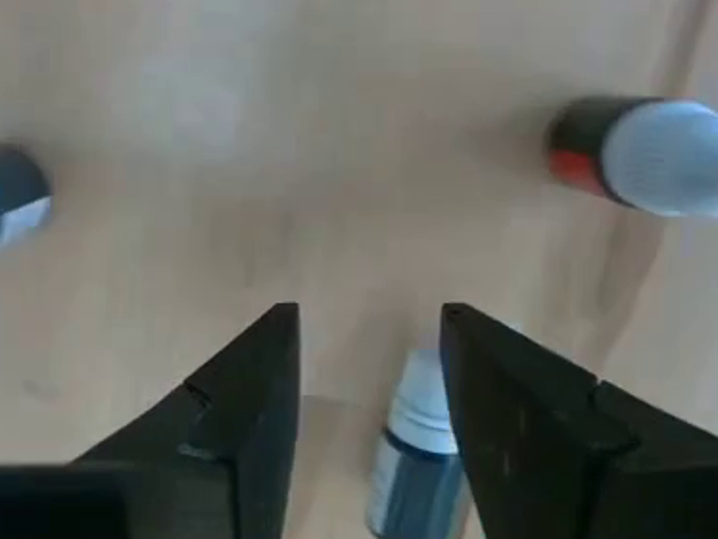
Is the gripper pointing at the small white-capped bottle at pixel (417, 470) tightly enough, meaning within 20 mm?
no
